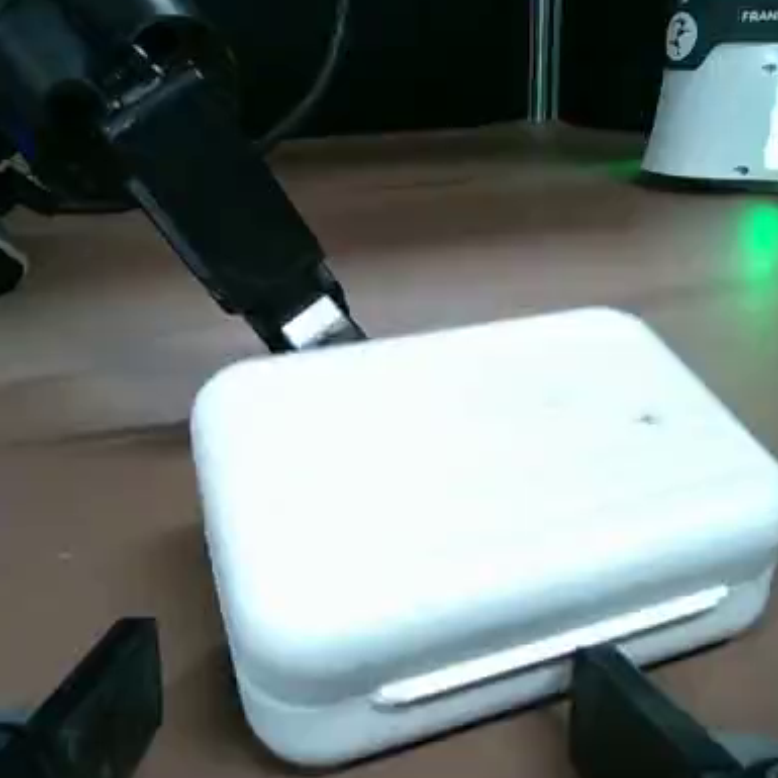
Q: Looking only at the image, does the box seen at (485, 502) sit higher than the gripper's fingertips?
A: yes
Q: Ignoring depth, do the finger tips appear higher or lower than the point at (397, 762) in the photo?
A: higher
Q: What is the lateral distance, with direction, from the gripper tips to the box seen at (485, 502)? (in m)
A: 0.020 to the right
